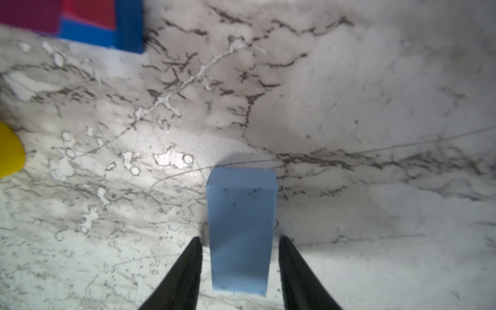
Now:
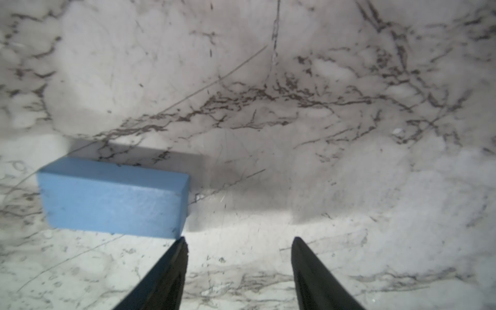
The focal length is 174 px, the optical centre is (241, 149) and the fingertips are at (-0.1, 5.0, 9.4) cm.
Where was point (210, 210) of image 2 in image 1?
[344, 253]
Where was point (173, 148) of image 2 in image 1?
[348, 188]
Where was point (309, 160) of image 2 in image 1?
[475, 240]
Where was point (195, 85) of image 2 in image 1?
[410, 138]
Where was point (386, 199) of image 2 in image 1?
out of view
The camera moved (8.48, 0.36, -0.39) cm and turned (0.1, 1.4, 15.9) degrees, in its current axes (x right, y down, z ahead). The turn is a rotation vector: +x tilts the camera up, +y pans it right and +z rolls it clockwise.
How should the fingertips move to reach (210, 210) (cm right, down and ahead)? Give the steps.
Same point in image 1: (344, 253)
Lens distortion: small
Corrected for the turn = (344, 253) rotated by (-0.1, -1.4, -15.9) degrees = (363, 221)
Shift in x = 363 - 210 = 153 px
Pixels from centre = 363 - 241 = 122 px
Depth = (focal length × move right - pixels from centre × move ahead) / shift = (174 × 8.48 - 122 × (-0.39)) / 153 = (1475.52 - (-47.58)) / 153 = 1523.1 / 153 = 10.0 cm
Right of the camera ≈ -1.8 cm
Down from the camera ≈ 3.3 cm
From the fingertips = (right, down, depth) - fingertips = (-1.8, 3.3, 10.0) - (-0.1, 5.0, 9.4) = (-1.7, -1.7, 0.6) cm
If I closed now, would that point be between the fingertips? maybe
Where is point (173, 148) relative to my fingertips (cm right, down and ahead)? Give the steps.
Same point in image 1: (348, 188)
Lens distortion: small
Corrected for the turn = (348, 188) rotated by (-0.1, -1.4, -15.9) degrees = (349, 158)
Shift in x = 349 - 173 = 176 px
Pixels from centre = 349 - 241 = 108 px
Depth = (focal length × move right - pixels from centre × move ahead) / shift = (174 × 8.48 - 108 × (-0.39)) / 176 = (1475.52 - (-42.12)) / 176 = 1517.64 / 176 = 8.6 cm
Right of the camera = (x - centre x) × depth / focal length = (173 - 241) × 8.6 / 174 = -3.4 cm
Down from the camera = (y - centre y) × depth / focal length = (148 - 149) × 8.6 / 174 = 0.0 cm
From the fingertips = (right, down, depth) - fingertips = (-3.4, 0.0, 8.6) - (-0.1, 5.0, 9.4) = (-3.3, -5.0, -0.8) cm
If I closed now, would that point be between the fingertips? no
